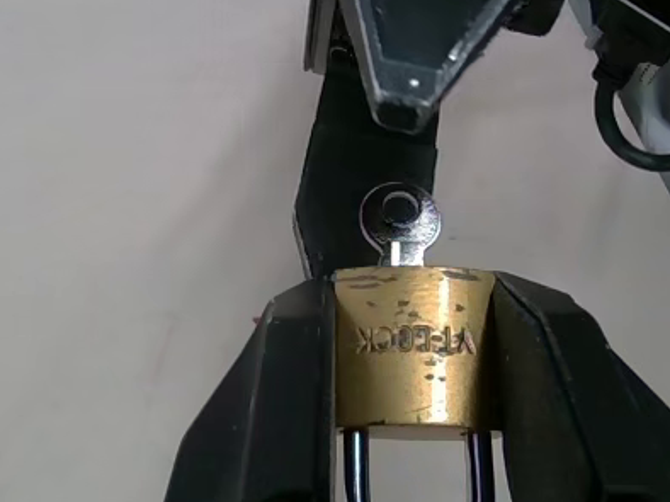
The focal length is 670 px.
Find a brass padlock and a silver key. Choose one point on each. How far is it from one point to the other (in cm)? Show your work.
Brass padlock: at (417, 346), depth ≈ 9.1 cm
Silver key: at (400, 218), depth ≈ 11.3 cm
Offset across the image ≈ 1.9 cm
Depth offset = 11.3 − 9.1 = 2.2 cm
Straight-line distance = √(offset across the image² + depth offset²) = √(1.9² + 2.2²) = 2.9 cm
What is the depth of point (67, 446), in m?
0.20
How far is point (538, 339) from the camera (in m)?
0.08
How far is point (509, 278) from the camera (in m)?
0.10
